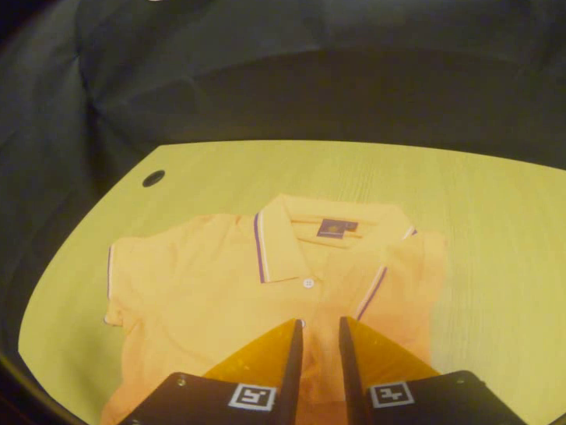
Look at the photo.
Distance of the surface at column 448, row 275 from the lens?
A: 19.7 cm
B: 38.2 cm
C: 10.2 cm
Answer:
A
Can you tell me whether the surface at column 163, row 228 or the surface at column 324, row 275 is closer to the camera?
A: the surface at column 163, row 228
B: the surface at column 324, row 275
Answer:
B
Taking depth into account, what's the distance between the surface at column 177, row 218 and the surface at column 448, row 275?
A: 36.6 cm
B: 15.8 cm
C: 24.0 cm
Answer:
A
